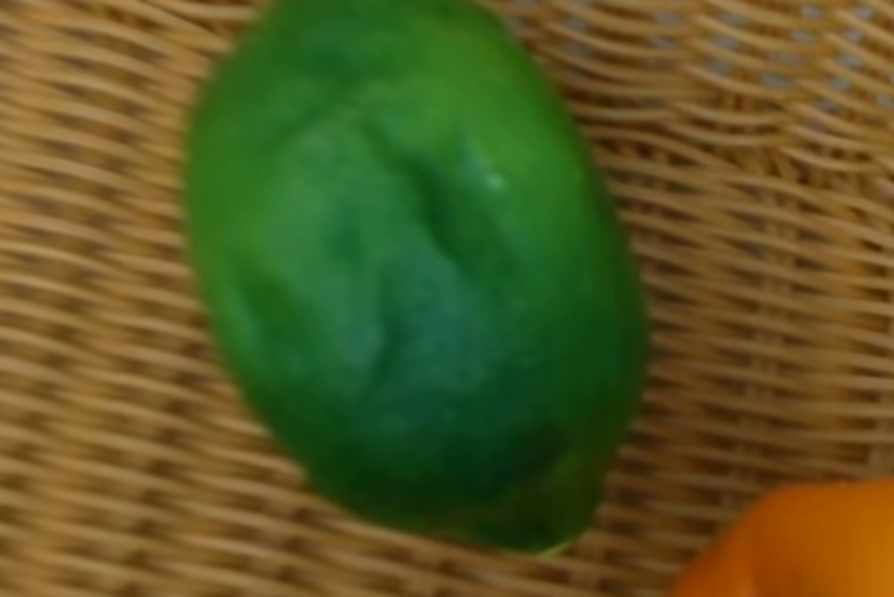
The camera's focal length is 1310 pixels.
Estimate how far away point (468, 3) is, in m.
0.198
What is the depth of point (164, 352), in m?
0.239
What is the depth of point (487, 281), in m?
0.179
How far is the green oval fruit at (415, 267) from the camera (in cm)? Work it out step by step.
Actual size ~ 6.0 cm
Opposite edges: (222, 348), (604, 189)
Size in the image = sqrt((604 - 222)**2 + (348 - 189)**2) = 414 px
Distance from the camera = focal length * actual size / size in the image = 1310 * 6.0 / 414 = 19.0 cm
